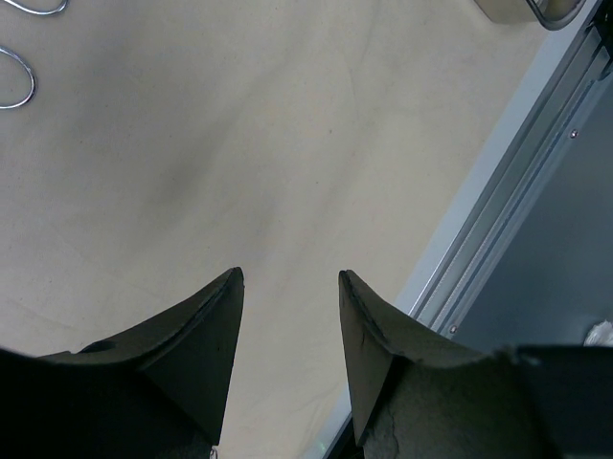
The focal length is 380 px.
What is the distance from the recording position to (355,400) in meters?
0.10

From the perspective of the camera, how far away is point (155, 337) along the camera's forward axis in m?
0.08

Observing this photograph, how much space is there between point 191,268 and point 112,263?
0.05 meters

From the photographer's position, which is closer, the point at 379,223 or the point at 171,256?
the point at 171,256

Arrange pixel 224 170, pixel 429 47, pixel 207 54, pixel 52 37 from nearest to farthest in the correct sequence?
pixel 52 37, pixel 207 54, pixel 224 170, pixel 429 47

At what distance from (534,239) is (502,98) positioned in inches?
7.56

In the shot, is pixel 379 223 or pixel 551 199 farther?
pixel 551 199

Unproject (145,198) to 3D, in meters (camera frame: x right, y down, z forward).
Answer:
(-0.091, -0.020, 0.215)

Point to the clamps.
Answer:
[13,78]

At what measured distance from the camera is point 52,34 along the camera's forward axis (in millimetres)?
171

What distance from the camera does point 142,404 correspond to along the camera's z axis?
59mm

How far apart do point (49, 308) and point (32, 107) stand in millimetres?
110

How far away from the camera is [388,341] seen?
0.252 feet

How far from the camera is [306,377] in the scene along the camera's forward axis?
33.3 centimetres

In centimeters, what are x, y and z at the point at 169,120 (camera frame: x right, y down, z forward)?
(-7.4, -6.2, 20.6)

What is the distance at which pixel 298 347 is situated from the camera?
12.38 inches

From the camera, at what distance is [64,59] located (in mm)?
176

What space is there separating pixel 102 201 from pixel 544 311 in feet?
1.80
